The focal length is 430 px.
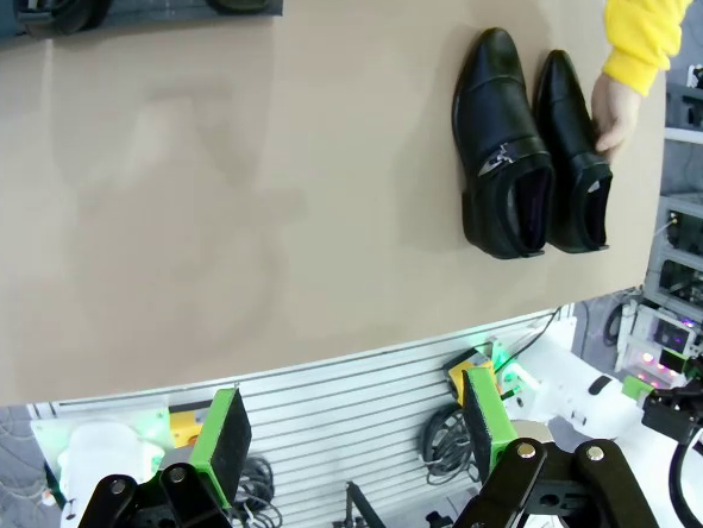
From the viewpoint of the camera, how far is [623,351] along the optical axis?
7.608ft

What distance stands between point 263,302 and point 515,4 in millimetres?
490

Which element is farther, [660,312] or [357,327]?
[660,312]

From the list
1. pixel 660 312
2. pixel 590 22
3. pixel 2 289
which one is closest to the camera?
pixel 2 289

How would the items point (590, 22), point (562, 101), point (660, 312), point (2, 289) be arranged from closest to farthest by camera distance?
point (2, 289)
point (562, 101)
point (590, 22)
point (660, 312)

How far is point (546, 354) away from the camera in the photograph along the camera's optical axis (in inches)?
30.91

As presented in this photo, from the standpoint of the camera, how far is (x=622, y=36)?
0.36m

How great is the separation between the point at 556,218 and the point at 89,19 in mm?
562

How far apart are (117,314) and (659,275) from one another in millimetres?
2562

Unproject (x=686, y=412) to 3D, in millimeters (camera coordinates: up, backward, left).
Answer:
(-141, -309, -325)

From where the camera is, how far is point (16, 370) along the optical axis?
0.37 metres

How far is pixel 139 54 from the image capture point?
341mm

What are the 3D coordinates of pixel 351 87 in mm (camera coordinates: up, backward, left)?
(185, -426, 0)

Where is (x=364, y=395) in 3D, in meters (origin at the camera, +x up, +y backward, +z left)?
(-0.227, -0.725, -0.023)

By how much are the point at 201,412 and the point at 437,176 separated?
46.9 cm

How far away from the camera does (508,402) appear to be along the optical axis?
32.05 inches

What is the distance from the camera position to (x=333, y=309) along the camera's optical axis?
49.7cm

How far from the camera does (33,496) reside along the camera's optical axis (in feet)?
4.13

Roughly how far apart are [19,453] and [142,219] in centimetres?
155.8

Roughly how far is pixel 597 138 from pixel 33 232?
66.1 cm

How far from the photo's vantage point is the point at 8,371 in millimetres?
370
